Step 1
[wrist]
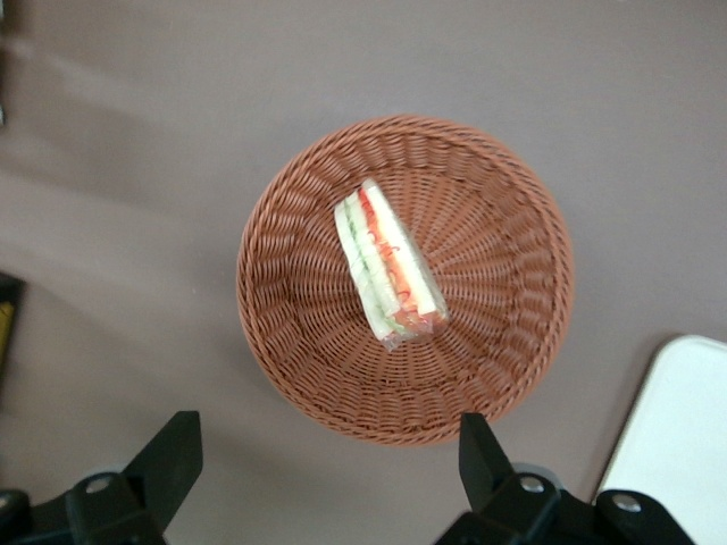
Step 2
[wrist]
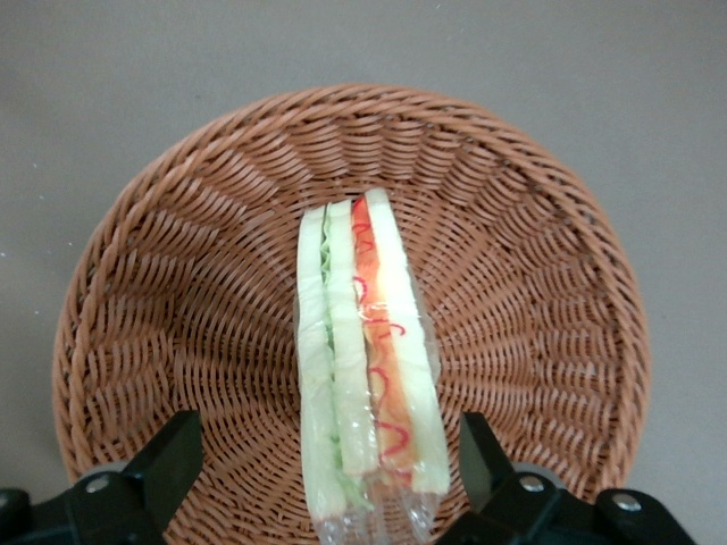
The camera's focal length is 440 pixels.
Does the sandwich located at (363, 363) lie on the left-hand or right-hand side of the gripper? right
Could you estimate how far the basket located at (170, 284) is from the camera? approximately 23.9 centimetres
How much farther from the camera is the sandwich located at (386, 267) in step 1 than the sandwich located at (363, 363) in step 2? 16.9 centimetres
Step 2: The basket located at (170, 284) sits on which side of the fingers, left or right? left
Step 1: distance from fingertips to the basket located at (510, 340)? approximately 29.5 centimetres
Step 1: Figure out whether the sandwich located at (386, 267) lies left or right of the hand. right
